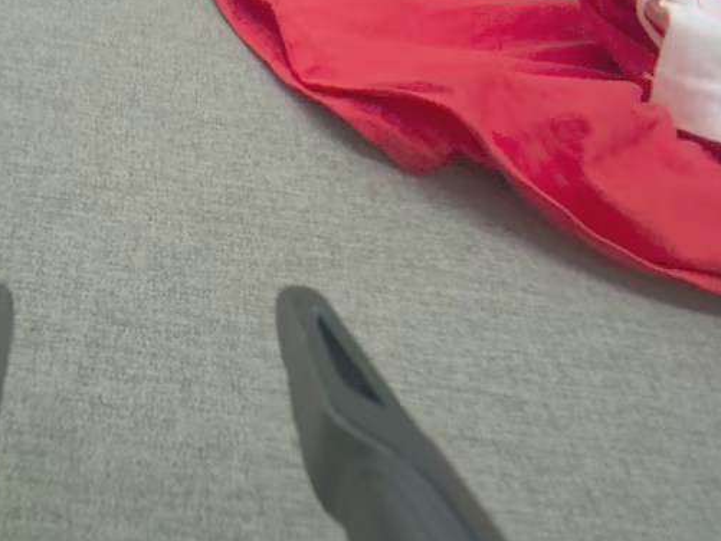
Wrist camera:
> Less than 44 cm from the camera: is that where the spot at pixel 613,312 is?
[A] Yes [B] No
[A] Yes
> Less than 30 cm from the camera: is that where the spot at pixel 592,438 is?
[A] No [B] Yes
[B] Yes
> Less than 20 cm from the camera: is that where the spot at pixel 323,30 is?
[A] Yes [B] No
[B] No
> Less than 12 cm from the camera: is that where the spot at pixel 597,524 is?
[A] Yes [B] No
[B] No
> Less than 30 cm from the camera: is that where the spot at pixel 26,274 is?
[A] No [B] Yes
[B] Yes
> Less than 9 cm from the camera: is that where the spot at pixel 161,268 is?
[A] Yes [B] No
[B] No
